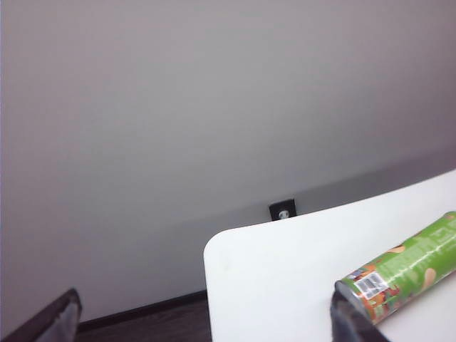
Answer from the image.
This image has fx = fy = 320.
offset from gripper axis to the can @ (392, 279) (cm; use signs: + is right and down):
21, 24
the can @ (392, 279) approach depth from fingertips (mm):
228
